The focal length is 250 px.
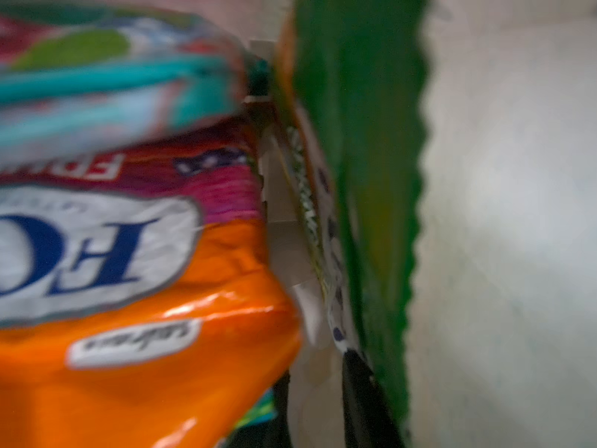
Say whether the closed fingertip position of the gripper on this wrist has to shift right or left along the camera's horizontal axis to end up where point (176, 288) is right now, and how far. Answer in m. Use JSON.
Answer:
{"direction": "left", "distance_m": 0.034}

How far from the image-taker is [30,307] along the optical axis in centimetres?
5.6

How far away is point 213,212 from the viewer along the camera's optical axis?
0.07 meters

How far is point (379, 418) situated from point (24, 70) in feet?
0.34

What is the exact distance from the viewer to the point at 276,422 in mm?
65

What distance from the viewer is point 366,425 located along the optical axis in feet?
0.20

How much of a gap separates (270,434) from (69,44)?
93 mm

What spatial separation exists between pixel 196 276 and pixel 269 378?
0.03 m

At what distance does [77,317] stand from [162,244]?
0.02 metres

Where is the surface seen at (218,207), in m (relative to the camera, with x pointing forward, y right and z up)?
(0.067, -0.021, 0.004)

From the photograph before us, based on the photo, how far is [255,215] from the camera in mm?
70

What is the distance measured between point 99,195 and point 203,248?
0.03 m

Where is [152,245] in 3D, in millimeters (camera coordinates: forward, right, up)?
(63, -35, -5)

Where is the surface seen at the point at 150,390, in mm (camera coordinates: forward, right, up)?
(56, -31, -33)

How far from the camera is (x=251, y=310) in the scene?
0.06 metres

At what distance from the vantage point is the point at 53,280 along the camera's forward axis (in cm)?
5.8

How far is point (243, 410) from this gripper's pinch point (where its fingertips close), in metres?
0.04

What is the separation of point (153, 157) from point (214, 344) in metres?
0.05

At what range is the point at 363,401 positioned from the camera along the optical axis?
0.223 feet

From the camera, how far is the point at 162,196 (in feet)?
0.22

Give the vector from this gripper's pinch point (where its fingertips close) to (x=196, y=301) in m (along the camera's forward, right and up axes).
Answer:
(-0.034, -0.029, 0.033)
